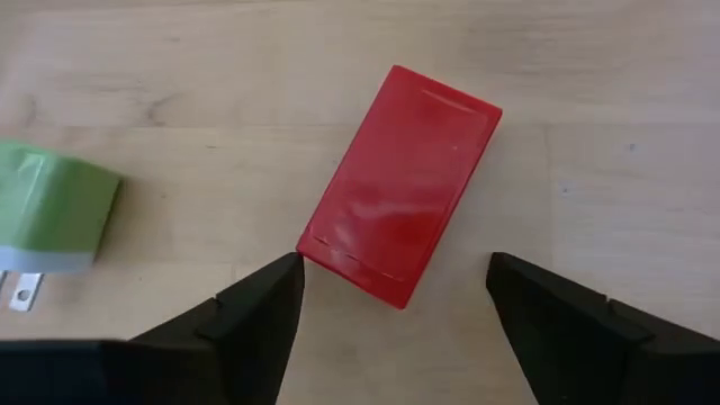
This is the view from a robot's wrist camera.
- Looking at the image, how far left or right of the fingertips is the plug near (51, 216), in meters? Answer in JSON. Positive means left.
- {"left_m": 0.097}
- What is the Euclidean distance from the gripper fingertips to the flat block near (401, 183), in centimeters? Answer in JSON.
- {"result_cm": 3.2}
